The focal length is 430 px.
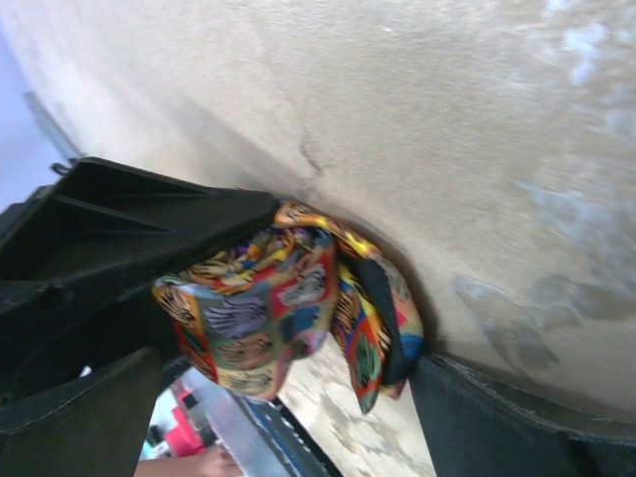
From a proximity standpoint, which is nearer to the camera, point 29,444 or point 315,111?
point 29,444

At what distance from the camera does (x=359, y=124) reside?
0.120 meters

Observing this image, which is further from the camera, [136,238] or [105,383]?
[136,238]

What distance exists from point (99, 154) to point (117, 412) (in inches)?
16.59

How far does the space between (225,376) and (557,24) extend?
0.136 m

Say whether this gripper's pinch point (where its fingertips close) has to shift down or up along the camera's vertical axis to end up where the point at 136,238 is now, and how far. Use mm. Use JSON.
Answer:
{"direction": "up", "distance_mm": 38}

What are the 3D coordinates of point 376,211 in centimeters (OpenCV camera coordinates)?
(1.7, -0.8, 13.3)

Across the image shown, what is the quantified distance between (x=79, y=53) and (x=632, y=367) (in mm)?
376

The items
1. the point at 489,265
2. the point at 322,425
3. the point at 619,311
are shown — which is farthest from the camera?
the point at 322,425

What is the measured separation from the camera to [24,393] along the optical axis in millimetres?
131

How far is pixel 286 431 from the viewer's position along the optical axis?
372 mm

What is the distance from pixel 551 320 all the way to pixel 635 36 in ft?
0.201

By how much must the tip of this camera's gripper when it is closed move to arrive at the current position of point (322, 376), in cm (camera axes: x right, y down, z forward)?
(1.5, 4.0, 9.9)

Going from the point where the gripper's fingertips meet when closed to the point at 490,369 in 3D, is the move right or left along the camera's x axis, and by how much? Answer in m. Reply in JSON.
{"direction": "right", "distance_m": 0.062}

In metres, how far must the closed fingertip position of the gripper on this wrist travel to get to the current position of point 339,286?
0.029

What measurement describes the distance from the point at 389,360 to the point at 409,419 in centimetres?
6.2

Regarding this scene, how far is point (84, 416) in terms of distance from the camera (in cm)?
8.7

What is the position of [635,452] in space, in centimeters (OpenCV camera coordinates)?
(3.7, 2.5, 5.3)

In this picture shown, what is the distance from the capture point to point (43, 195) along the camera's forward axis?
15.2 centimetres

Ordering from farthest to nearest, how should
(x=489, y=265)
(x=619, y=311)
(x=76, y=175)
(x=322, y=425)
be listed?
1. (x=322, y=425)
2. (x=76, y=175)
3. (x=489, y=265)
4. (x=619, y=311)

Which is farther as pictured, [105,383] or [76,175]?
[76,175]

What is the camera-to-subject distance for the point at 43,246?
14.5 cm

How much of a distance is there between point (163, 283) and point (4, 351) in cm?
4.9

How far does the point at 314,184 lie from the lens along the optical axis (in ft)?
0.500

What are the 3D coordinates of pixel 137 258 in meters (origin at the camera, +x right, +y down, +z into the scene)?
(-0.059, 0.007, 0.137)

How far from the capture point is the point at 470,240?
0.110m

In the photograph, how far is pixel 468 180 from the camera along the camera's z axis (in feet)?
0.332
